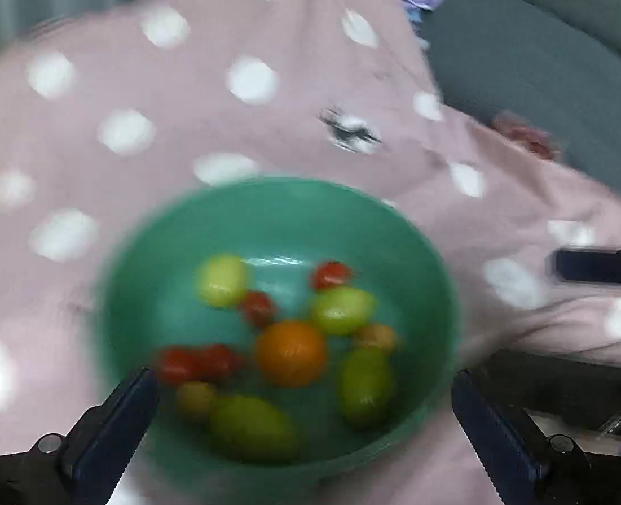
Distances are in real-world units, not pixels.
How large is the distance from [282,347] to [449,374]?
0.099 metres

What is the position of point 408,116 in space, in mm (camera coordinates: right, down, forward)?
(145, -204, 478)

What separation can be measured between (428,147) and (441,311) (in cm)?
34.2

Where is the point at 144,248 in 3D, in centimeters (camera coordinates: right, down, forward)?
(-11.7, -0.4, 22.7)

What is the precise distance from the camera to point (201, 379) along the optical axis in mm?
201

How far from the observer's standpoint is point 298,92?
441 mm

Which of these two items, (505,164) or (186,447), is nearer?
(186,447)

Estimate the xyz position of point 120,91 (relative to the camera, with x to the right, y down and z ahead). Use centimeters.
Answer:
(-26.2, -22.7, 39.7)

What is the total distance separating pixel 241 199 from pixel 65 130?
351mm

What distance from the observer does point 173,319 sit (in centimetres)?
23.9

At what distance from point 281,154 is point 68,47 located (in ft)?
1.194

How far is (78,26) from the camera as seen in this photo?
33.9 centimetres

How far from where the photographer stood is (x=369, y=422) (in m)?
0.181

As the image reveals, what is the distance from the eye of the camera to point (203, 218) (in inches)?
9.94

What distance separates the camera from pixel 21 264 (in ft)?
0.800

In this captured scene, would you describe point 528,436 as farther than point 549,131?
No

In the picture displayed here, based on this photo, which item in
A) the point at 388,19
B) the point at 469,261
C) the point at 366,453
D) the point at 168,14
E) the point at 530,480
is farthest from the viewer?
the point at 388,19

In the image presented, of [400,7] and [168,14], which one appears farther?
[400,7]

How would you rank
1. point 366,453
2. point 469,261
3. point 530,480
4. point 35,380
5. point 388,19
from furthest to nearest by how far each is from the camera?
1. point 388,19
2. point 469,261
3. point 35,380
4. point 366,453
5. point 530,480

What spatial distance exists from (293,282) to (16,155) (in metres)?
0.468

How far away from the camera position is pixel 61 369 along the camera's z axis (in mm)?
183

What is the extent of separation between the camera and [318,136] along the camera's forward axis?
0.442 metres

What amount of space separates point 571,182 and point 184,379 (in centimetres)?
56.1
